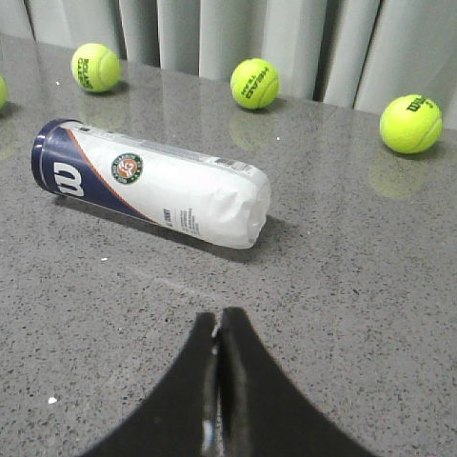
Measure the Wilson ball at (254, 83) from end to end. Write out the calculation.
Real size ≈ 6.6 cm
Edge pixels: (254, 58), (254, 109)
Size in pixels = 109 - 58 = 51 px
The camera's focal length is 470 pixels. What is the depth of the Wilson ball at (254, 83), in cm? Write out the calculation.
Distance = focal length * real size / size in pixels = 470 * 6.6 / 51 = 60.8 cm
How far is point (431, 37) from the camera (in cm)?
59.6
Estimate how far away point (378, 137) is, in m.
0.603
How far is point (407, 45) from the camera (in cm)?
59.9
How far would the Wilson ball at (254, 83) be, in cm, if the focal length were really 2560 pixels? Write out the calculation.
Distance = focal length * real size / size in pixels = 2560 * 6.6 / 51 = 331.3 cm
